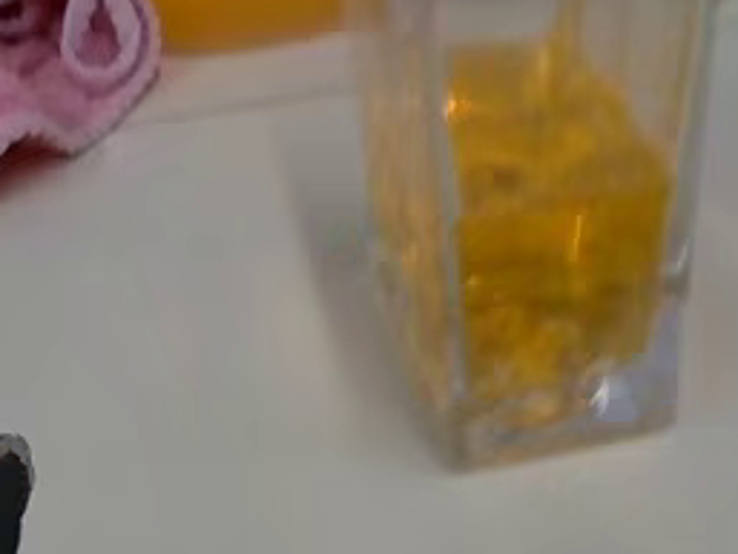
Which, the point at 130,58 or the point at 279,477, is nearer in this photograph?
the point at 279,477

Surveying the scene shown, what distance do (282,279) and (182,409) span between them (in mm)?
55

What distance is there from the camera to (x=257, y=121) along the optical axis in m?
0.39

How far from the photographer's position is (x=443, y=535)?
0.22 metres

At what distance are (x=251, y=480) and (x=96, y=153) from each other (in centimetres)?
17.8

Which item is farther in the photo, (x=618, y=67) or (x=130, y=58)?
(x=130, y=58)

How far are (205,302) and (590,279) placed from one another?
11.6 cm

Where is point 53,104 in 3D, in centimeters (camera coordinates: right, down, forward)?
(-11.2, -6.1, 39.9)

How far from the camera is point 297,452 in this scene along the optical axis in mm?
247

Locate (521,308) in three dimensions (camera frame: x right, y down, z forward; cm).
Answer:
(3.0, 0.6, 22.6)

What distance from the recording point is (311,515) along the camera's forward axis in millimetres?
230

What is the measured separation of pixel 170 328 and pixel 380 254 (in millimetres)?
58

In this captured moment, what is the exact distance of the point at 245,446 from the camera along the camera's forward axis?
250 mm

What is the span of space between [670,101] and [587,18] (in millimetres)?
23

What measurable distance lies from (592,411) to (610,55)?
7.3 cm

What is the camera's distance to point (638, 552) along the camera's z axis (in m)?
0.21

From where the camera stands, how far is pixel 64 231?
1.126ft

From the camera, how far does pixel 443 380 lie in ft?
0.78

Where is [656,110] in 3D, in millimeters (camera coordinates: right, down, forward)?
(54, -31, 218)

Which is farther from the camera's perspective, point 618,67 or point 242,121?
point 242,121

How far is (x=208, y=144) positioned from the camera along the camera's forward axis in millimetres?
379
